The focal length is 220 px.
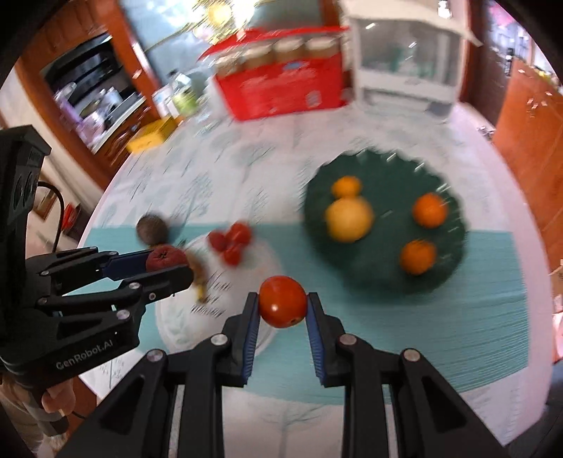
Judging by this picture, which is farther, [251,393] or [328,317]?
[251,393]

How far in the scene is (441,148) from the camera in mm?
323

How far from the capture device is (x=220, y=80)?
1.215 feet

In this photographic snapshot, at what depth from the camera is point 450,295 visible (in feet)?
0.674

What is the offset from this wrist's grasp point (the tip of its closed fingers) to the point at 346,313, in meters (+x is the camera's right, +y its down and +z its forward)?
(0.073, 0.045, 0.102)

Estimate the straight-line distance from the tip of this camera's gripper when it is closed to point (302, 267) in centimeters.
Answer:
14.3

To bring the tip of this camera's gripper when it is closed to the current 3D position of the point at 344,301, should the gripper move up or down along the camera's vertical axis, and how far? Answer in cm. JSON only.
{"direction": "down", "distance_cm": 3.3}

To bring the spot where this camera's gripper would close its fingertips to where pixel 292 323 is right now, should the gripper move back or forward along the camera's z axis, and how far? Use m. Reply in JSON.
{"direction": "back", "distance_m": 0.019}

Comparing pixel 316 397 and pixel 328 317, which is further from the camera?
pixel 316 397

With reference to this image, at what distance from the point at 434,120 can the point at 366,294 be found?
467 millimetres

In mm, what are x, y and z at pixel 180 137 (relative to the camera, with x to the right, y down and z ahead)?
(-307, -315, 540)

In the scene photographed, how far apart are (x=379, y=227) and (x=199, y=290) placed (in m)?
0.255

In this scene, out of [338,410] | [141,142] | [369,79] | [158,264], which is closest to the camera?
[158,264]

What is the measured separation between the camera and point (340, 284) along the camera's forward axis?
24.9cm

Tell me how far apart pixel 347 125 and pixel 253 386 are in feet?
1.614

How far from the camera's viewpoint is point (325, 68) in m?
0.340

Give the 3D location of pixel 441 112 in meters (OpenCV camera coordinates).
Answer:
(0.383, -0.312, 0.341)

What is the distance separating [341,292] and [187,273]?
6.97 inches

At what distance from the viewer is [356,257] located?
0.819ft

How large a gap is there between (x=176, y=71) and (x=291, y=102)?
386 millimetres

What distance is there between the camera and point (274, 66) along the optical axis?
0.340 m

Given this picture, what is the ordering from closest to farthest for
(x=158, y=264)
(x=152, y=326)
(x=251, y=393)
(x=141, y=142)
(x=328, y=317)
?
(x=328, y=317) → (x=158, y=264) → (x=251, y=393) → (x=152, y=326) → (x=141, y=142)

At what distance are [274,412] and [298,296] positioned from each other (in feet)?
0.598

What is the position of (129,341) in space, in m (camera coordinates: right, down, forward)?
(-0.067, 0.043, 0.069)

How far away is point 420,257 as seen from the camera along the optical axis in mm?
205

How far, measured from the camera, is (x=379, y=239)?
0.257m
